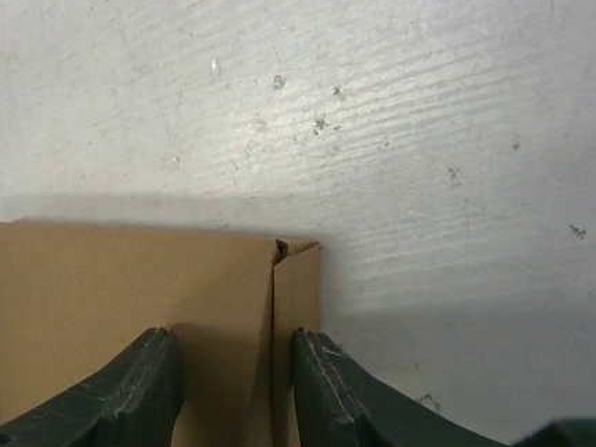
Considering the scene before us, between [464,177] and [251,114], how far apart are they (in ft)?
0.206

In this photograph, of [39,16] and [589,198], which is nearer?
[589,198]

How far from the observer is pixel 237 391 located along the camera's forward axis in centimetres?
13.6

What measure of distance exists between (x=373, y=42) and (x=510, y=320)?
81 millimetres

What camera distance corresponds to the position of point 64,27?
0.184 meters

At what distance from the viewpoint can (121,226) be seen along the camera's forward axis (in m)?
0.187

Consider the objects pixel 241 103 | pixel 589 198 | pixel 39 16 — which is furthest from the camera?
pixel 39 16

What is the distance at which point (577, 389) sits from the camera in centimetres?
14.4

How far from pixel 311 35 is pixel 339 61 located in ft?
0.036

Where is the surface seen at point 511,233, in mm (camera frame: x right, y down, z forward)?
(54, 3, 145)

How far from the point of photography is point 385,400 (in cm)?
9.2

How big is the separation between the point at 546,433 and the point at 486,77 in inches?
4.80

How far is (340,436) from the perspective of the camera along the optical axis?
8.2 centimetres

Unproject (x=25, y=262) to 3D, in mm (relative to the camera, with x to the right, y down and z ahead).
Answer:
(-88, 13, 169)

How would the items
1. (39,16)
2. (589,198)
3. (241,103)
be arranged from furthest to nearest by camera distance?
(39,16) → (241,103) → (589,198)

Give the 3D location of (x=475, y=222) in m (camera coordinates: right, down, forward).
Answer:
(0.046, 0.000, 0.147)

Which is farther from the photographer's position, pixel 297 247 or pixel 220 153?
pixel 220 153

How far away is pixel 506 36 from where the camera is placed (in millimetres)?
140

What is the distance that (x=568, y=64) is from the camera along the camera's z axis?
13.6cm

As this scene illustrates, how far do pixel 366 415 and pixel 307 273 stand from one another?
0.230 feet

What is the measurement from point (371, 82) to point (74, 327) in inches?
4.39

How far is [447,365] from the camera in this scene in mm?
154
